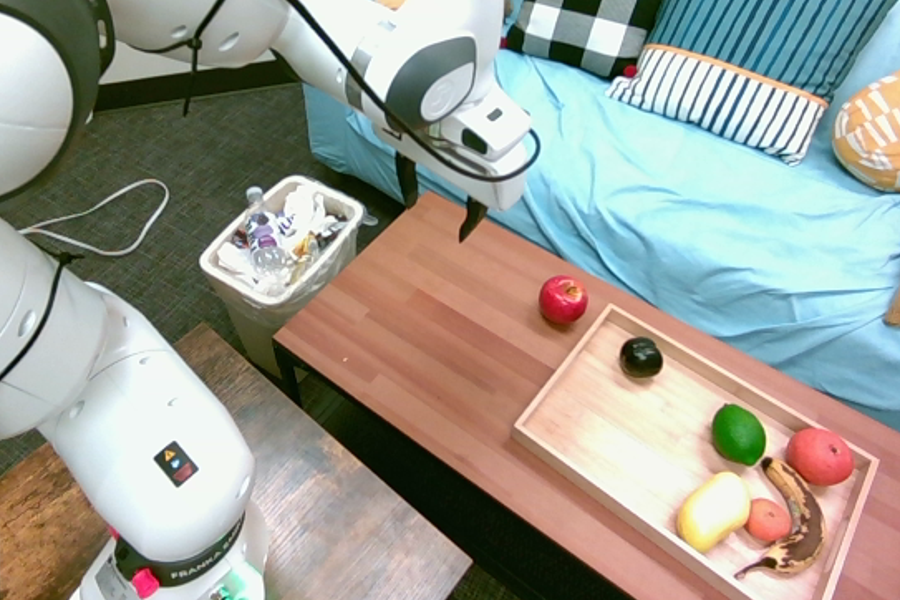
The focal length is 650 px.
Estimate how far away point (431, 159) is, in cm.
76.1
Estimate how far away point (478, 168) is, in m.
0.712
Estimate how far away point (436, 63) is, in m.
0.557
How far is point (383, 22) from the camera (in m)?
0.573
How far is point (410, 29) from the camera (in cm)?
56.2
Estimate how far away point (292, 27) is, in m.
0.399
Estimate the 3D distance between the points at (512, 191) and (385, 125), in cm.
17.8
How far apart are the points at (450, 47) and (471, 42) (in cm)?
3.0
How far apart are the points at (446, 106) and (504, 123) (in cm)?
9.9
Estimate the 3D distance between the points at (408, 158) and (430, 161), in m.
0.046
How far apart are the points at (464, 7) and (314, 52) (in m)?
0.141
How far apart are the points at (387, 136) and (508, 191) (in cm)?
17.5
